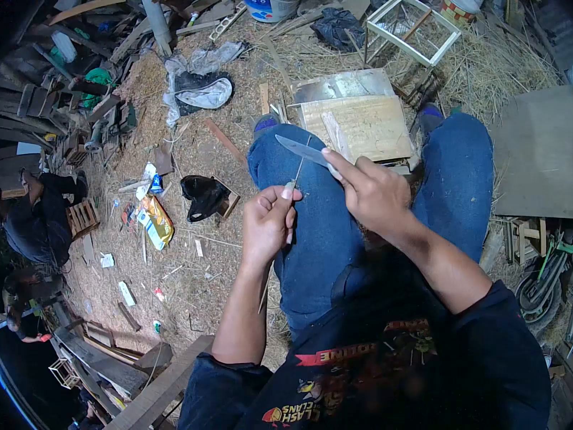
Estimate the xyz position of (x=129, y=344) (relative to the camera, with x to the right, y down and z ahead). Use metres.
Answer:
(-1.299, 1.025, 1.212)

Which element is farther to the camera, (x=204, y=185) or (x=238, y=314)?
(x=204, y=185)

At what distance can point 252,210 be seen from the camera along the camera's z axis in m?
0.30

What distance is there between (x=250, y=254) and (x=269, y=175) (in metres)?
0.13

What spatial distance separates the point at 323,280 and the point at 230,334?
0.602ft

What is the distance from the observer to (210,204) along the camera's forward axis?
2.531 feet

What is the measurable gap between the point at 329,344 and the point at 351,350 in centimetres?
4.4

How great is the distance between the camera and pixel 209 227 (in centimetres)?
93.8

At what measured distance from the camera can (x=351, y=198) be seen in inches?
12.17

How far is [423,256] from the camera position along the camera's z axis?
0.907 feet

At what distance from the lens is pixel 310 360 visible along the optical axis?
0.958ft

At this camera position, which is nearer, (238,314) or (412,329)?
(412,329)

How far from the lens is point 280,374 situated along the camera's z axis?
11.06 inches

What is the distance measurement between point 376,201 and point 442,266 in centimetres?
14.3

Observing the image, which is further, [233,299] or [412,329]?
[233,299]

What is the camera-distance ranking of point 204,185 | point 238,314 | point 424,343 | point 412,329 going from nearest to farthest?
point 424,343 < point 412,329 < point 238,314 < point 204,185

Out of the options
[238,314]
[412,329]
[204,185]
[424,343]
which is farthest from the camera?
[204,185]

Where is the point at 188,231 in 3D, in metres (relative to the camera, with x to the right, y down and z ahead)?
(-0.466, 0.076, 0.979)

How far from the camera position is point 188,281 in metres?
0.99

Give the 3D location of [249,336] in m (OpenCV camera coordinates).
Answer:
(-0.064, 0.198, 0.319)

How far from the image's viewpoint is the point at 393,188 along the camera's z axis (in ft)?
0.92

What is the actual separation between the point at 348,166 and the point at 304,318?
0.30 metres

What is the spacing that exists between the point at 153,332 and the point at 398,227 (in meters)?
1.55
